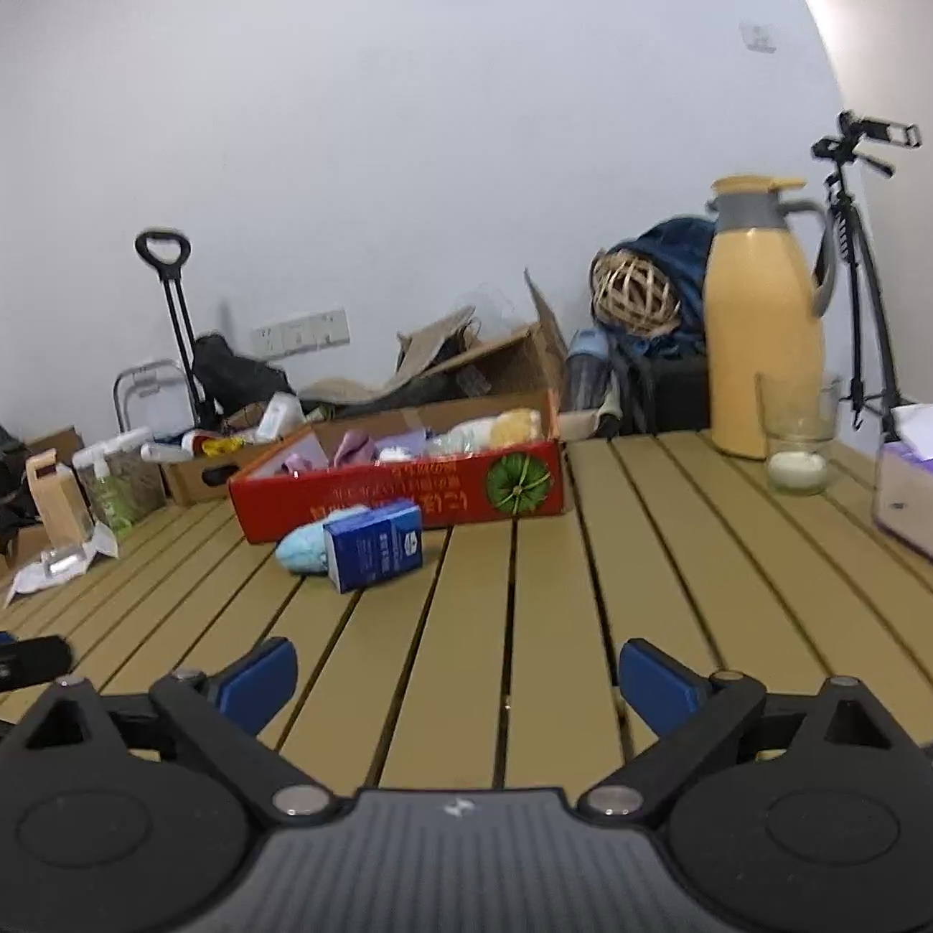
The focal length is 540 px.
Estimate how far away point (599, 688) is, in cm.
26.0
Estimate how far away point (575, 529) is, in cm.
43.4
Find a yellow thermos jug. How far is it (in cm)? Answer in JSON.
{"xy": [764, 306], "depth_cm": 43.9}
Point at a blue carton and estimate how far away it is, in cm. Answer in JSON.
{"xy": [373, 545], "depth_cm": 39.6}
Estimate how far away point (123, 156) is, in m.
1.008
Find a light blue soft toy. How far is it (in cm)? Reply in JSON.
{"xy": [301, 552], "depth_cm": 42.4}
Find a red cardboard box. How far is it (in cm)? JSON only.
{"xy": [517, 481], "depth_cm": 45.4}
